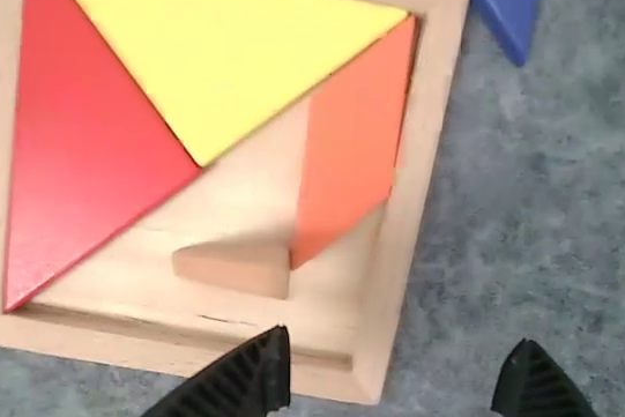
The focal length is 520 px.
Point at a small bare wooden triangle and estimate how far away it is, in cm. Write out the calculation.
Position in the image: (233, 266)
Opposite edges: (172, 266), (289, 266)
Size in pixels = 289 - 172 = 117 px
Real size ≈ 3.5 cm
Distance from the camera = focal length × real size / size in pixels = 520 × 3.5 / 117 = 15.6 cm
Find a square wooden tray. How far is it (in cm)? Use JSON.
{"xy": [400, 273], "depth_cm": 15.4}
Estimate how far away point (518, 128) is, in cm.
15.5
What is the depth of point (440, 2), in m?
0.141
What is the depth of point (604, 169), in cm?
15.8
